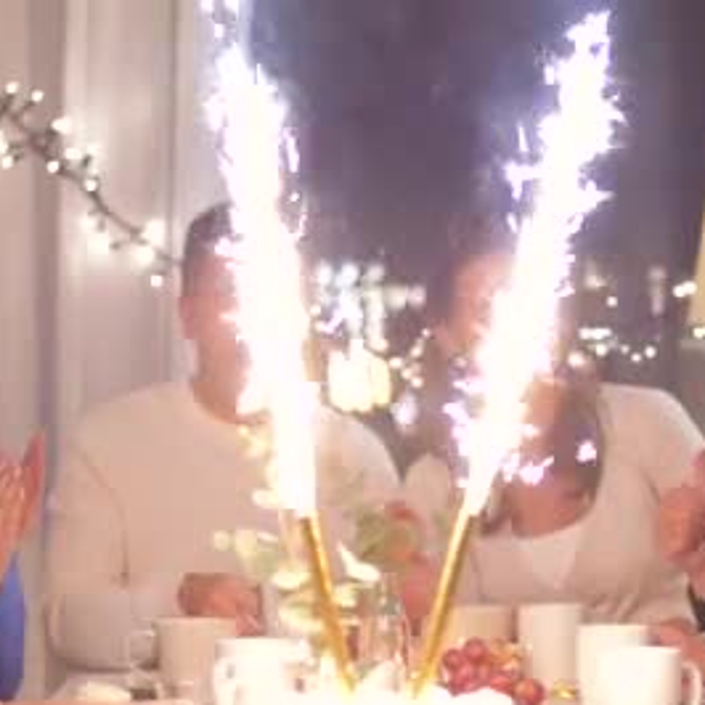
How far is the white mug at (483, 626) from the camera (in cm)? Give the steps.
Endpoints: (446, 627), (514, 621)
True span ≈ 8.0 cm
Span in the image = √((514 − 446)² + (627 − 621)²) = 68 px
Focal length ≈ 2420 px
Distance = focal length × true span ÷ span in the image = 2420 × 8.0 ÷ 68 = 284.7 cm
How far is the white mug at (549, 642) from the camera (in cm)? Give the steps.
Endpoints: (549, 602), (549, 692)
True span ≈ 10.2 cm
Span in the image = 692 − 602 = 90 px
Distance = focal length × true span ÷ span in the image = 2420 × 10.2 ÷ 90 = 274.3 cm
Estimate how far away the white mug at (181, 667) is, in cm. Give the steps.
Endpoints: (129, 635), (236, 635)
True span ≈ 11.9 cm
Span in the image = 236 − 129 = 107 px
Distance = focal length × true span ÷ span in the image = 2420 × 11.9 ÷ 107 = 269.1 cm
